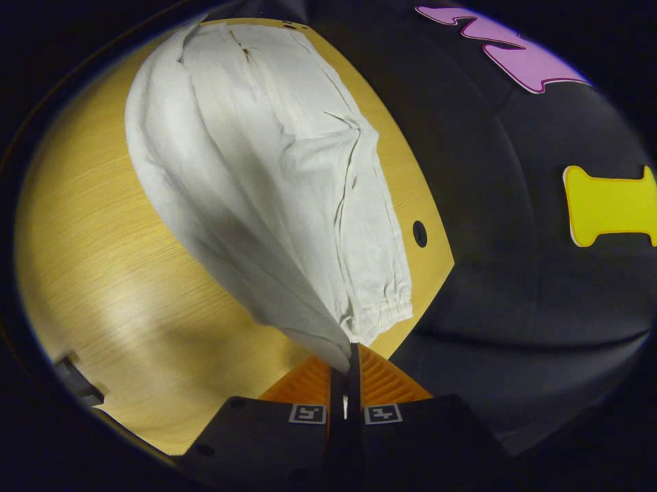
What's the depth of point (373, 259) in this frame? Roughly is fine.
Answer: Roughly 0.27 meters.
Check: the trousers located at (272, 178) nearer than 0.3 meters to camera?
Answer: Yes.
Which one is deeper in the image, point (264, 97) or point (422, 404)?
Answer: Point (264, 97).
Looking at this photo, is point (406, 313) farther from the camera than point (491, 350)?
Answer: No.
Does point (458, 189) appear deeper in the image than point (247, 316)?
Answer: Yes.
